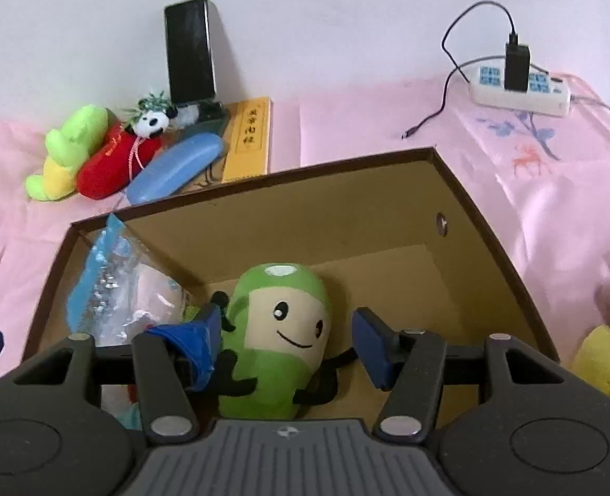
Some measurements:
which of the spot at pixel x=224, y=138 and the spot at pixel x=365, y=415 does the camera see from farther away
the spot at pixel x=224, y=138

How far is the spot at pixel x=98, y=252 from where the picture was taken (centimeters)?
approximately 28.1 centimetres

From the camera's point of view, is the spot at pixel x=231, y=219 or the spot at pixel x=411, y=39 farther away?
the spot at pixel x=411, y=39

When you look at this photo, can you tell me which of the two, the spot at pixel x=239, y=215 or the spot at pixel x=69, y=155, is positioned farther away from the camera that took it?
the spot at pixel x=69, y=155

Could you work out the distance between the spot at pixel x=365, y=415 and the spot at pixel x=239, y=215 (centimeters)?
approximately 19.5 centimetres

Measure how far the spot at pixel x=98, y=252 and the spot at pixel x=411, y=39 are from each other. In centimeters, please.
approximately 56.3 centimetres

